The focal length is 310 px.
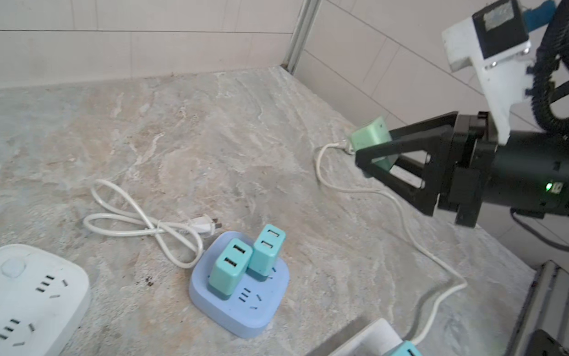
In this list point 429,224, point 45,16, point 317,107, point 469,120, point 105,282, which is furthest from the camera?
point 317,107

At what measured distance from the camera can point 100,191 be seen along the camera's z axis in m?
0.377

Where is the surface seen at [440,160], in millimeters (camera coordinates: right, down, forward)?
(119, -11, 257)

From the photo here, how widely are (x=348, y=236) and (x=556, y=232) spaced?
0.434 meters

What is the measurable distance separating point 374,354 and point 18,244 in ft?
1.234

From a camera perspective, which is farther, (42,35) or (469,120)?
(42,35)

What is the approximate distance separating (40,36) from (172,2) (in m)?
0.237

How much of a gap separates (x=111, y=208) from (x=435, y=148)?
353 millimetres

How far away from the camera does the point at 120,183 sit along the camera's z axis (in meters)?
0.398

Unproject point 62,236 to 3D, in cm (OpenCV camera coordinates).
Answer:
(-25.1, 6.1, 31.5)

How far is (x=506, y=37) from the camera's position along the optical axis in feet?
0.774

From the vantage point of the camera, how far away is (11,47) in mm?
445

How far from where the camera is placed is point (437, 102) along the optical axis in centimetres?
72.1

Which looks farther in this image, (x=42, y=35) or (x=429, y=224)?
(x=429, y=224)

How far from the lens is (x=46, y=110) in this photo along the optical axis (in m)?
0.442

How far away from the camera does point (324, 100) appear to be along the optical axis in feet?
2.696

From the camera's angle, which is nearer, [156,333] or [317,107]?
[156,333]

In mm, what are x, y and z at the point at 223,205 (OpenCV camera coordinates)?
(-92, 39, 440)

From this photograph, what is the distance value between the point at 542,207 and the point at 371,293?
23.0 centimetres

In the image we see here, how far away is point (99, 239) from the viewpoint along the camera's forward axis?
0.330m

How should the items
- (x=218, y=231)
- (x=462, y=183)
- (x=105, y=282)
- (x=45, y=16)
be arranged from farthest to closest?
1. (x=45, y=16)
2. (x=218, y=231)
3. (x=105, y=282)
4. (x=462, y=183)

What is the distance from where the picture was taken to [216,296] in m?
0.305

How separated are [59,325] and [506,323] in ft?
1.913
